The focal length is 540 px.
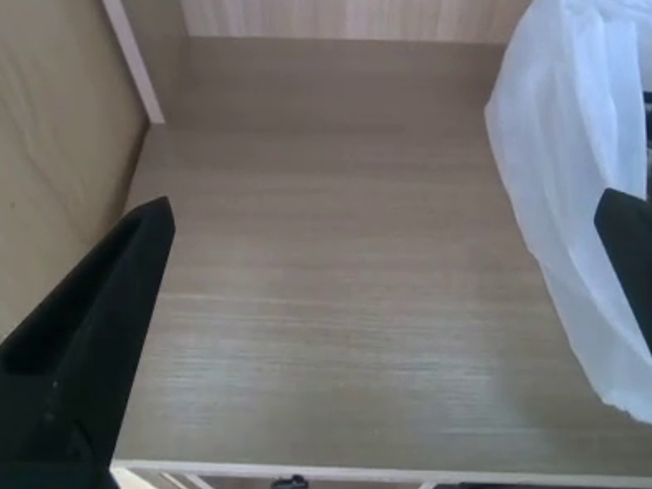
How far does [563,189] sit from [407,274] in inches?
5.67

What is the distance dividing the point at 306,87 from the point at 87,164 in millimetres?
247

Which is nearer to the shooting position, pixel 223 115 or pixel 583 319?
pixel 583 319

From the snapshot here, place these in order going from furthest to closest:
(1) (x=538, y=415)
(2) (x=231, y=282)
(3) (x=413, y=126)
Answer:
(3) (x=413, y=126) → (2) (x=231, y=282) → (1) (x=538, y=415)

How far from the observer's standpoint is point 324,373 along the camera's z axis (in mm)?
425

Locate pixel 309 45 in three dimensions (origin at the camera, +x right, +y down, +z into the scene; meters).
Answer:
(-0.021, -0.230, 0.636)

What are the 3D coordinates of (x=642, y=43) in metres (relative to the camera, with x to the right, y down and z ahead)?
(0.273, -0.174, 0.472)

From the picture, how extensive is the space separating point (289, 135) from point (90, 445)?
0.49m

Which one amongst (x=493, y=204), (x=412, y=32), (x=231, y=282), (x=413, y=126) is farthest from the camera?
(x=412, y=32)

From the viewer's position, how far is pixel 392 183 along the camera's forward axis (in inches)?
20.81

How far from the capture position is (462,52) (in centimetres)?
63.5

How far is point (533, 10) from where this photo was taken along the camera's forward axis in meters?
0.43

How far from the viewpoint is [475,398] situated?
16.38 inches

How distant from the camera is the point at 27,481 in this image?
0.219ft

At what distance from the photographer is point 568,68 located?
371mm

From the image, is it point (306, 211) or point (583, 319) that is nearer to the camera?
point (583, 319)

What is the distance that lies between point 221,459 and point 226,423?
0.03 metres

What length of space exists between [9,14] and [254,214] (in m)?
0.24

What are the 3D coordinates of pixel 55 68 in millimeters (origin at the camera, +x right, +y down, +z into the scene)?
(-201, -131, 408)

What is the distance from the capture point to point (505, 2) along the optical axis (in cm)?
59.4

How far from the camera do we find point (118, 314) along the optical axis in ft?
0.32

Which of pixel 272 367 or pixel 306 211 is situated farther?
pixel 306 211

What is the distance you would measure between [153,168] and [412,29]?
0.33m
